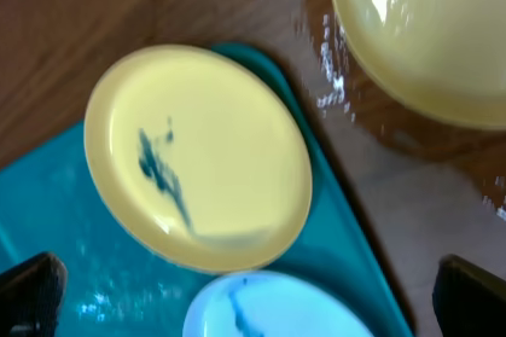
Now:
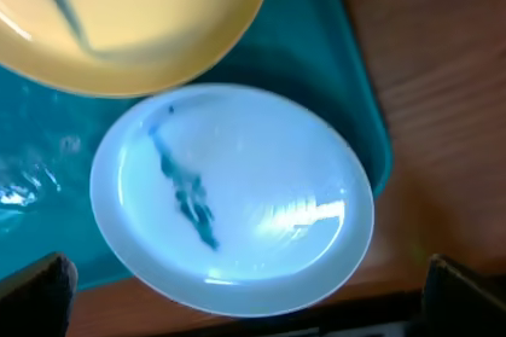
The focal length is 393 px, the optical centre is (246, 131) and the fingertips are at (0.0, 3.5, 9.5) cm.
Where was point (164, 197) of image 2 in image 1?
out of view
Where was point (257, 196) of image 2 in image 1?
out of view
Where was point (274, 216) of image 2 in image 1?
out of view
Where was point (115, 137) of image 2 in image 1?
[205, 294]
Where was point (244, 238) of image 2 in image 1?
out of view
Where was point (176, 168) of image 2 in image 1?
[246, 325]
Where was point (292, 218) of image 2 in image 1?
out of view
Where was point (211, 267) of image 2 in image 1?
out of view
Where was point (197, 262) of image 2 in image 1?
out of view
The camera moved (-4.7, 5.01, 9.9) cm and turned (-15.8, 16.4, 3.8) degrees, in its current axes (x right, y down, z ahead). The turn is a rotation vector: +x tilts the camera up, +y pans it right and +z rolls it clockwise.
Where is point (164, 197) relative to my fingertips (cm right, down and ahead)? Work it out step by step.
Same point in image 1: out of view, so can't triangulate
Depth by eye ~ 27.9 cm
Right of the camera = (x - centre x) * depth / focal length = (164 - 246) * 27.9 / 393 = -5.8 cm
Down from the camera = (y - centre y) * depth / focal length = (197 - 131) * 27.9 / 393 = 4.7 cm
From the fingertips = (right, down, depth) - fingertips = (-5.8, 4.7, 27.9) - (0.0, 3.5, 9.5) = (-5.8, 1.2, 18.4) cm
Between the fingers? no
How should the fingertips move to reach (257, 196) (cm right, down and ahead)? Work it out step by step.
Same point in image 1: out of view, so can't triangulate
Depth by eye ~ 26.8 cm
Right of the camera = (x - centre x) * depth / focal length = (257 - 246) * 26.8 / 393 = 0.8 cm
Down from the camera = (y - centre y) * depth / focal length = (196 - 131) * 26.8 / 393 = 4.4 cm
From the fingertips = (right, down, depth) - fingertips = (0.8, 4.4, 26.8) - (0.0, 3.5, 9.5) = (0.8, 0.9, 17.3) cm
Between the fingers? no
